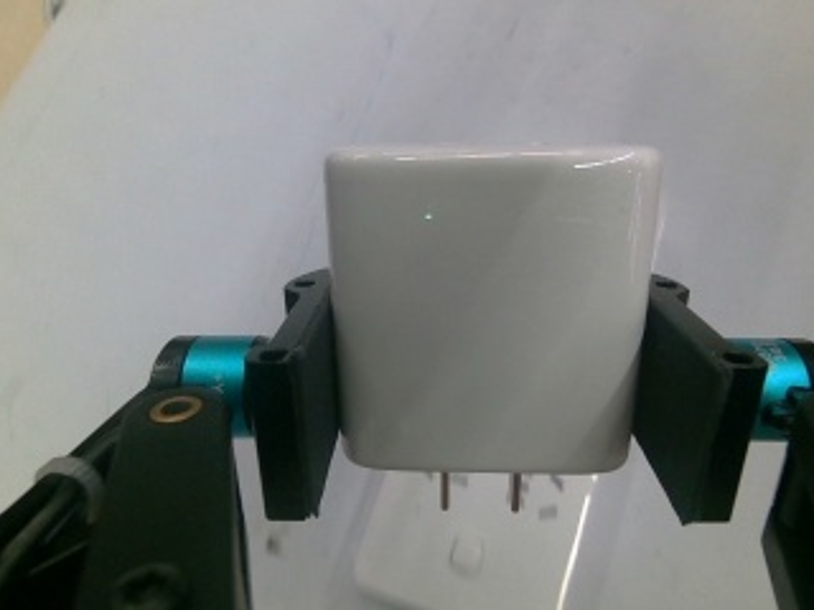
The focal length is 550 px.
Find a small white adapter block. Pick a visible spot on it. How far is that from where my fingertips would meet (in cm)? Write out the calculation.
Where the fingertips would meet: at (480, 336), depth: about 11.2 cm
Small white adapter block: at (492, 242), depth: about 8.1 cm
Forward = object depth - fingertip depth = 8.1 - 11.2 = -3.1 cm
Right of the fingertips: about -0.1 cm
Down from the fingertips: about -1.6 cm
Straight-line distance = sqrt(forward^2 + right^2 + down^2) = sqrt((-3.1)^2 + (-0.1)^2 + (-1.6)^2) = 3.5 cm
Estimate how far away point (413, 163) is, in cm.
7.9
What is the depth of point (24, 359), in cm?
27.9
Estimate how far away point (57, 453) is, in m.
0.265
